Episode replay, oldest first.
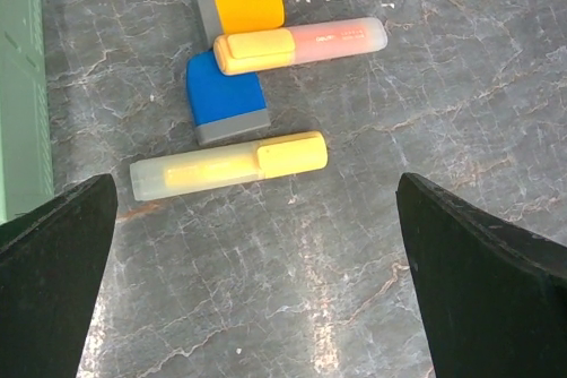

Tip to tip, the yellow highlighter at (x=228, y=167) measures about 4.6 inches.
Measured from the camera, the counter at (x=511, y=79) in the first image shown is 13.8 inches away.
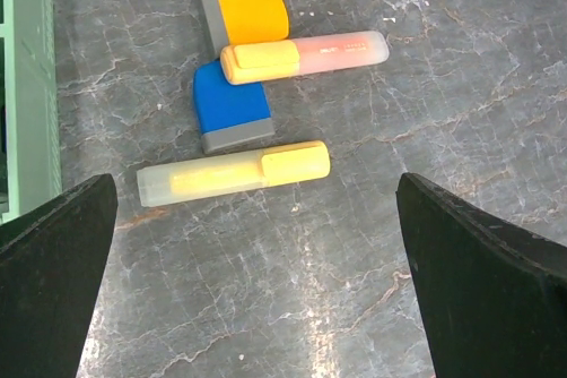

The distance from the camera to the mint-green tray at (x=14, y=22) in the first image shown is 9.0 inches.
